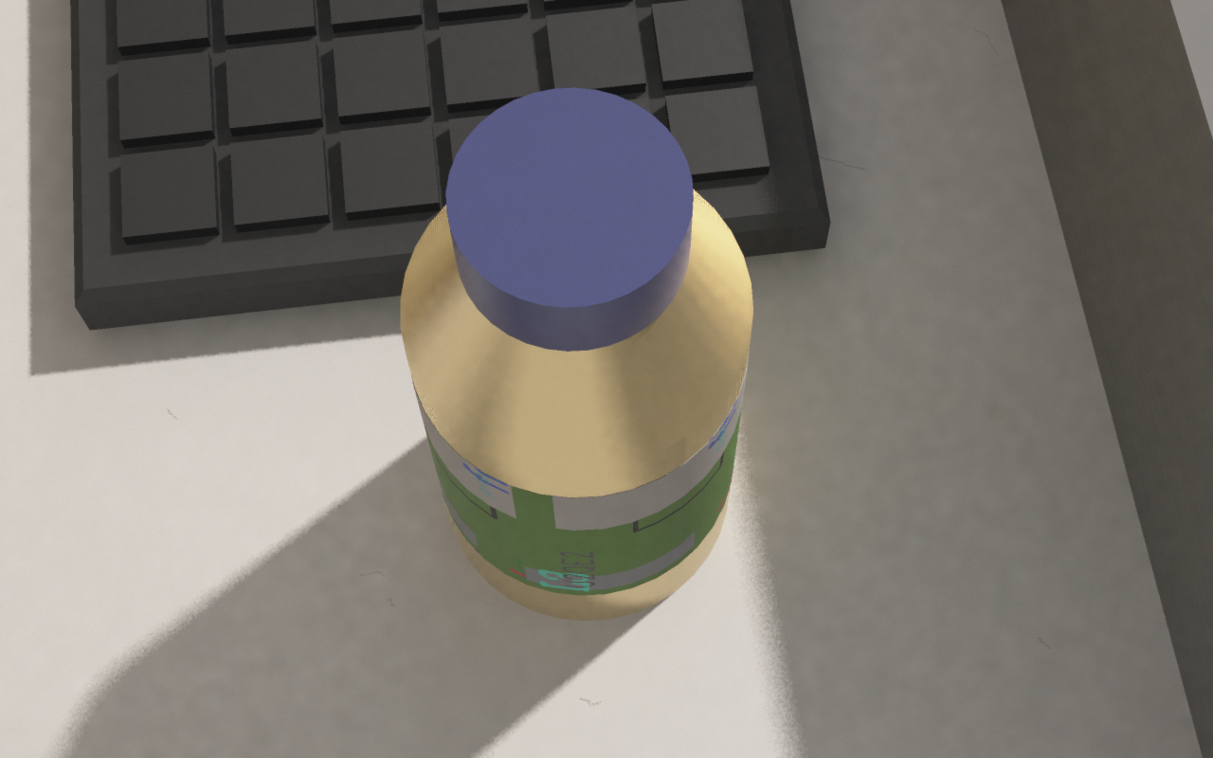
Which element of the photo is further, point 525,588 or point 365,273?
point 365,273

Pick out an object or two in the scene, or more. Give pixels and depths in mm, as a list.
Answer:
- bottle (579, 355): 245 mm

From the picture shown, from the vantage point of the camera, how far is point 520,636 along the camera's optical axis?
12.71 inches

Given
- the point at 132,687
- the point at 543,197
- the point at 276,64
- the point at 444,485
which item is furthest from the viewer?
the point at 276,64

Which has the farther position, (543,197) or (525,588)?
(525,588)

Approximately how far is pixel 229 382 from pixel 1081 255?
15.0 centimetres

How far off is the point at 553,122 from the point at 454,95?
105 mm

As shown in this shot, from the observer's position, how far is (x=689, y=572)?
1.059 feet

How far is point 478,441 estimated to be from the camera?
0.259 m

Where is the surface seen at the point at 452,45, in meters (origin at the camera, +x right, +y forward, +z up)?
(-0.027, 0.347, 0.059)

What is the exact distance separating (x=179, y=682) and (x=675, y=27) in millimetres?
141

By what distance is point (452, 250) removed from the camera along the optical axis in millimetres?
253

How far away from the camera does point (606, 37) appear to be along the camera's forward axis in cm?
34.7

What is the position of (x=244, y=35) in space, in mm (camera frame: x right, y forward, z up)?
(-64, 349, 61)

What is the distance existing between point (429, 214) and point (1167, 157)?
0.123 metres

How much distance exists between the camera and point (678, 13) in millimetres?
349

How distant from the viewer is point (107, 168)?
34.2 cm

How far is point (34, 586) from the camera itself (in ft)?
1.074
